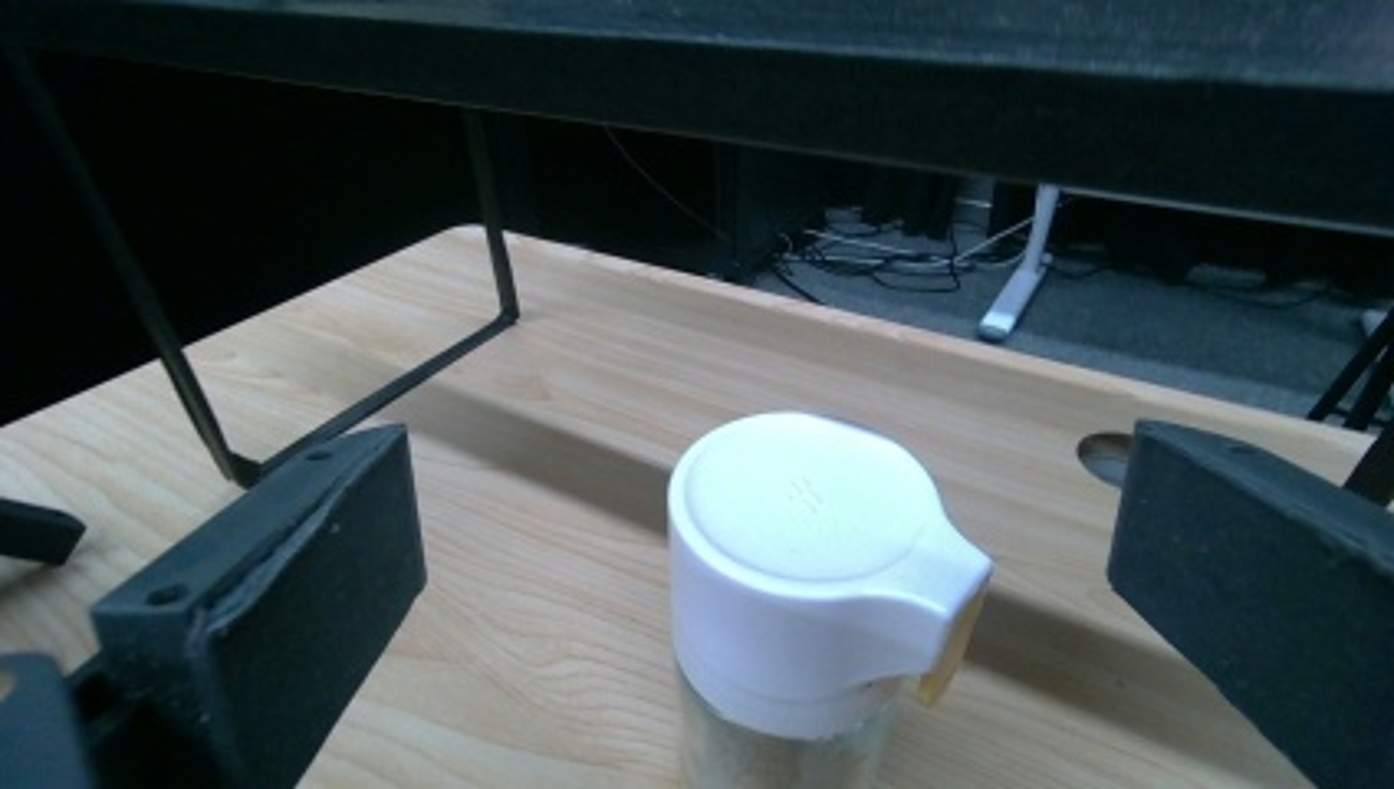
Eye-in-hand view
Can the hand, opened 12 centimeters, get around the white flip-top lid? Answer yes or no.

Yes.

